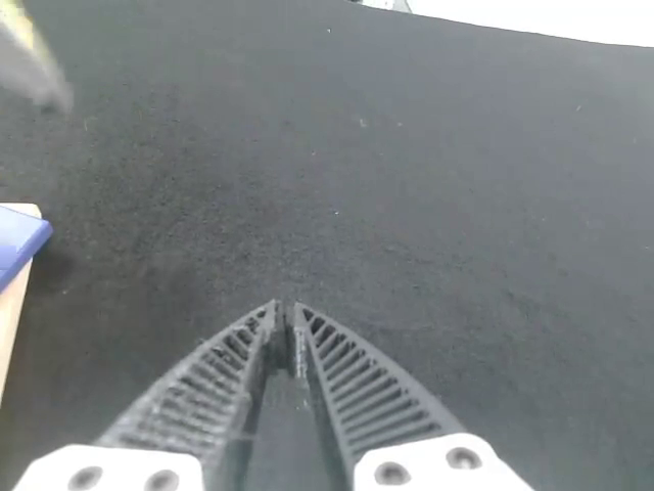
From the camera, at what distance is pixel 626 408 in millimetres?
207

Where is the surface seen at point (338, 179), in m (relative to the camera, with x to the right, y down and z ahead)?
(0.001, -0.038, 0.261)

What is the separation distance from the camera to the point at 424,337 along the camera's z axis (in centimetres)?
21.1

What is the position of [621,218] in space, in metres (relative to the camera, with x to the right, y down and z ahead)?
(0.173, -0.017, 0.281)

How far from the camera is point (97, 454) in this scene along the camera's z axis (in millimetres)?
77

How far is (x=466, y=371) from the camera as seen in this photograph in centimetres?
20.4

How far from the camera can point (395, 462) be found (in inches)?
3.02

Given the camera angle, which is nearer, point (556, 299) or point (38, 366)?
point (38, 366)

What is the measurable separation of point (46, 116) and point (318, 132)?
151 millimetres

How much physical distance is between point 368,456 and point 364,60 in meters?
0.311

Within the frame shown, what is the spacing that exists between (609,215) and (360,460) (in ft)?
0.865

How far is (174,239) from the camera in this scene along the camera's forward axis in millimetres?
218

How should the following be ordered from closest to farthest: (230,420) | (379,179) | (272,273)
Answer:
1. (230,420)
2. (272,273)
3. (379,179)

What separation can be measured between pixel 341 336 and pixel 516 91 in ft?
0.984

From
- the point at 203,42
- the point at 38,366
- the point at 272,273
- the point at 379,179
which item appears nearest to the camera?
the point at 38,366

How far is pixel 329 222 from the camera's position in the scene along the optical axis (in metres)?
0.241

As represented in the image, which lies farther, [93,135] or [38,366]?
[93,135]

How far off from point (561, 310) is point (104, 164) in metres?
0.245

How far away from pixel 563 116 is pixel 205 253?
274 mm

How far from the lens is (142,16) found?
1.073 ft

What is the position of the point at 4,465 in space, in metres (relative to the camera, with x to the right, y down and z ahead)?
(-0.112, 0.074, 0.153)

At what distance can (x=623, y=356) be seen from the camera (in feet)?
0.732

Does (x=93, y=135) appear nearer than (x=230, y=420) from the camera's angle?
No
